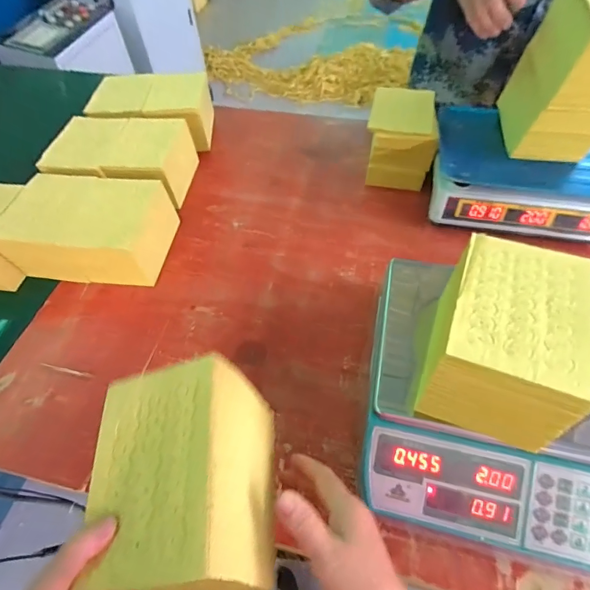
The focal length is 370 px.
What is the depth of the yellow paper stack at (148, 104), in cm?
83.2
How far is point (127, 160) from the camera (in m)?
0.693
